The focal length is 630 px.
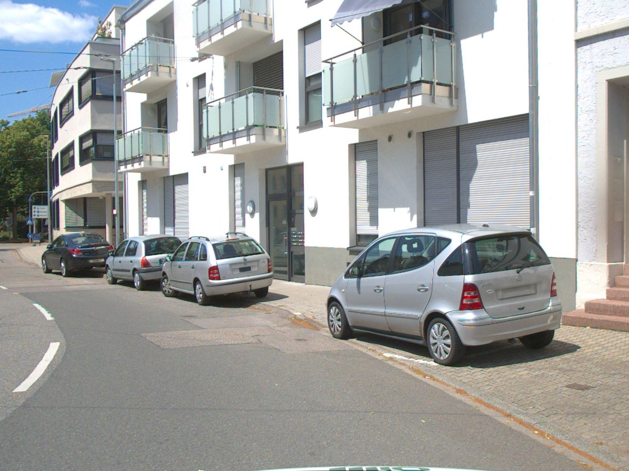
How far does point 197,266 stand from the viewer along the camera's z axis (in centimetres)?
1407

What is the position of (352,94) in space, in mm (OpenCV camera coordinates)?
(787, -2814, 13207)

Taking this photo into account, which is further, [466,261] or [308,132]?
[308,132]

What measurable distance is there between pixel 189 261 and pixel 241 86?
727cm

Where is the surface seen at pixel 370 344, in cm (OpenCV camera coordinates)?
(80, 148, 901)

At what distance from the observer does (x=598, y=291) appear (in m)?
9.81

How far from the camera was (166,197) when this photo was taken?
83.1 ft

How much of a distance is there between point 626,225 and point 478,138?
10.5ft

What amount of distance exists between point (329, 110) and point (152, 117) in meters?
15.1

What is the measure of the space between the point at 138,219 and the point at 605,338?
22.4m

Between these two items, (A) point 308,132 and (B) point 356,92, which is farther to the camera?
(A) point 308,132

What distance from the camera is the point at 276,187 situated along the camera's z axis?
1925cm

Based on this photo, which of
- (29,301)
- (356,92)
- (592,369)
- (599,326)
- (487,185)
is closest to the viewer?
(592,369)

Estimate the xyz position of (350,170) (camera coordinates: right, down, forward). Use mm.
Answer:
(846, -1470, 15126)

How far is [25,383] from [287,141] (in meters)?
11.6

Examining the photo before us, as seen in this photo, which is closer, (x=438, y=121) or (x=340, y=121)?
(x=438, y=121)

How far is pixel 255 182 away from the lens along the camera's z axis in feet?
62.1

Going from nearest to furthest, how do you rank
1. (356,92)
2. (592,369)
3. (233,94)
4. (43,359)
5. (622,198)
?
1. (592,369)
2. (43,359)
3. (622,198)
4. (356,92)
5. (233,94)

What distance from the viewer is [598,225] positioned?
32.3ft

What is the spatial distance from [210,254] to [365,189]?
3.89 metres

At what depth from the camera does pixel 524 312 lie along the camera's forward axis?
730 cm

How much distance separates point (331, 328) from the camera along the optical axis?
9.92 meters

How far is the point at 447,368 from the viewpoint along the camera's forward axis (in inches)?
285
